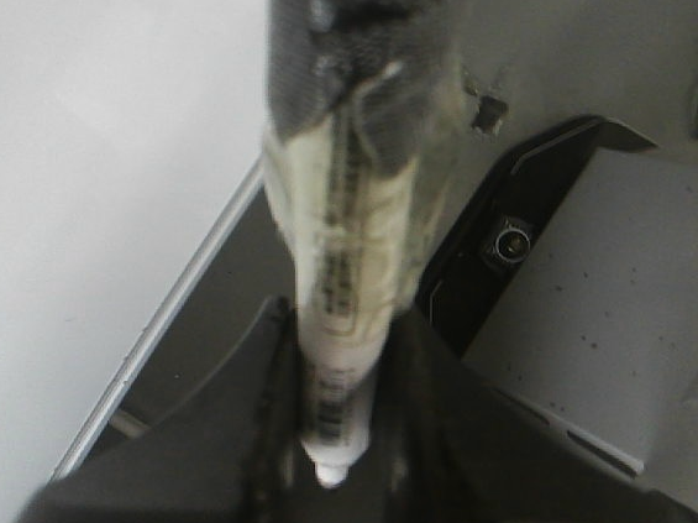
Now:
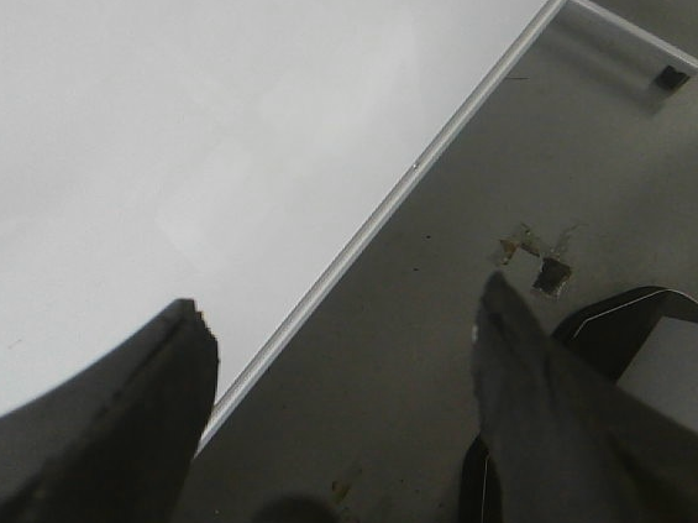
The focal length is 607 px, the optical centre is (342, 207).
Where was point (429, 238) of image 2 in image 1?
hidden
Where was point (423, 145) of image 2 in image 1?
hidden
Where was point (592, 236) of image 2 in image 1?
[528, 69]
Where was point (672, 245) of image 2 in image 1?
[607, 70]
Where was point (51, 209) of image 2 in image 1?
out of view
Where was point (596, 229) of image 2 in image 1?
[532, 60]
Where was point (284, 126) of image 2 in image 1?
[177, 2]
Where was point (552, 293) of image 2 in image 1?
[490, 132]
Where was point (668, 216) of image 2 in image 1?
[605, 40]
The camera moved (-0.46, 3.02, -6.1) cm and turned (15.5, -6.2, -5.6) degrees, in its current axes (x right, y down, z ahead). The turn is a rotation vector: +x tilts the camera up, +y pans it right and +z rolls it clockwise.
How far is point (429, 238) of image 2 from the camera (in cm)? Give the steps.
Same point in image 1: hidden, so can't triangulate
Depth ≈ 107.9 cm
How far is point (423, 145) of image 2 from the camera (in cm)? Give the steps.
Same point in image 1: hidden, so can't triangulate
Depth ≈ 48.4 cm
